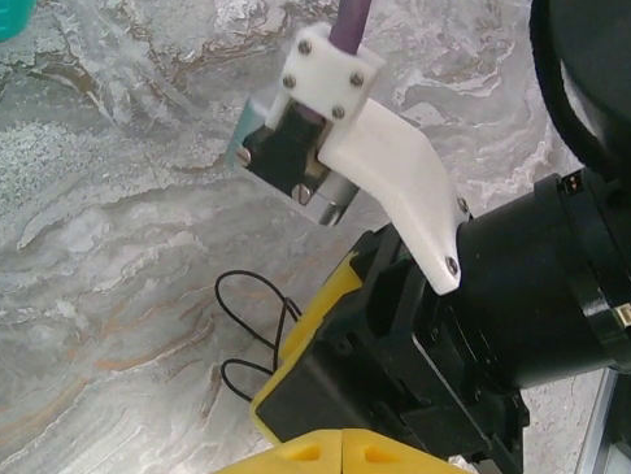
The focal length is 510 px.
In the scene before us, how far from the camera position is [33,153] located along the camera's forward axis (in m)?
0.239

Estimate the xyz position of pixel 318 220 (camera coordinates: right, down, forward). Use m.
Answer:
(0.001, -0.005, 0.149)

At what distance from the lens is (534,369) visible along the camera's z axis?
0.467 ft

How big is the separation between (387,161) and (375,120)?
0.69 inches

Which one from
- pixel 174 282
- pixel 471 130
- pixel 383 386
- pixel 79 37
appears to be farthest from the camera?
pixel 471 130

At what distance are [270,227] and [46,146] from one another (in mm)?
112

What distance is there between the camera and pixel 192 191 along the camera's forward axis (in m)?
0.263

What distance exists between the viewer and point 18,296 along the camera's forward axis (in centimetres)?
21.1

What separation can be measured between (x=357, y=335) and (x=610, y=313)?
0.214 ft

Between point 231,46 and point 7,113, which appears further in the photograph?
point 231,46

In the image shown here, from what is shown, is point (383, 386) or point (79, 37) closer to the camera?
point (383, 386)

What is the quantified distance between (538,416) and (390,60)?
256mm

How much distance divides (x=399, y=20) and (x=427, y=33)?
0.026 m

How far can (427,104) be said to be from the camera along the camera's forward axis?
36.4cm

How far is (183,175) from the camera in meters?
0.265

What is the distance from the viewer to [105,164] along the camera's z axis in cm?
25.1

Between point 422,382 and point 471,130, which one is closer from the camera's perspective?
point 422,382

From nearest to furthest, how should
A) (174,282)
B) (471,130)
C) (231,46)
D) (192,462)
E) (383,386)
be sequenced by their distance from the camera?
1. (383,386)
2. (192,462)
3. (174,282)
4. (231,46)
5. (471,130)

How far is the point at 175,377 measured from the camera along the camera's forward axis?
22.2 cm

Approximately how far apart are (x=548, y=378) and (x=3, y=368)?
19.8cm

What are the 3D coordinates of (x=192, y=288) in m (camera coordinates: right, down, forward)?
(-0.058, 0.025, 0.241)

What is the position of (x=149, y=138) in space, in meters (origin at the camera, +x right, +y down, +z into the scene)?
(-0.084, -0.050, 0.266)

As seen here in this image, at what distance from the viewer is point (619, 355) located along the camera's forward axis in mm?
131
